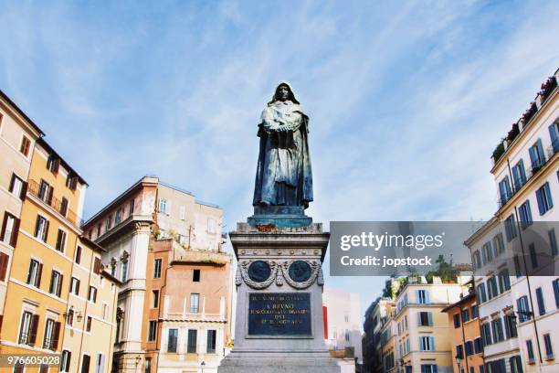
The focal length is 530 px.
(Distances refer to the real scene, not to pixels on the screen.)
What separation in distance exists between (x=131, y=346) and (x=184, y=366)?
558 centimetres

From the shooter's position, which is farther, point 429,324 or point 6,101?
point 429,324

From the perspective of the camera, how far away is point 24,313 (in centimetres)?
3372

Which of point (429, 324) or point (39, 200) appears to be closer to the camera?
point (39, 200)

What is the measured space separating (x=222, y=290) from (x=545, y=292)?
31239 mm

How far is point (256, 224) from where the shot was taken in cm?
1281

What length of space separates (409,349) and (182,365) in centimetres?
3074

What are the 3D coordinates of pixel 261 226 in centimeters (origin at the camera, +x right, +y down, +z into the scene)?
(-42, 94, 1246)

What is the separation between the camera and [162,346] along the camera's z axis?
51875 millimetres

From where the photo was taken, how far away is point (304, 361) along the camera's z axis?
1081 centimetres

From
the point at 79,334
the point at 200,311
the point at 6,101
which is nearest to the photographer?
the point at 6,101

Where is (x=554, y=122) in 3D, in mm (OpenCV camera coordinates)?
(17638, -4124, 33625)

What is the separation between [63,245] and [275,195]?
3072 cm

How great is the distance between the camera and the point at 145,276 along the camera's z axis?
55.4 metres

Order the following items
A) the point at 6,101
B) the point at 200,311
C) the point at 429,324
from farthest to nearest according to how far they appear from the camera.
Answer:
the point at 429,324, the point at 200,311, the point at 6,101

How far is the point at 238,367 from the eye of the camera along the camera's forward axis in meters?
10.6

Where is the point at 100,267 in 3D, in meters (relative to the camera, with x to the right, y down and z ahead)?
(-15.55, 7.01, 45.50)

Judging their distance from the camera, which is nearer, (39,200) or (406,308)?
(39,200)

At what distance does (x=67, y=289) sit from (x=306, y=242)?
107 ft

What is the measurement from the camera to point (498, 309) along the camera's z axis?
144 ft

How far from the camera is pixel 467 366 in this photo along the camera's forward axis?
175ft

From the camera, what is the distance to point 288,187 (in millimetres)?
13719

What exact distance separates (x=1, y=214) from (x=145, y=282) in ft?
81.5
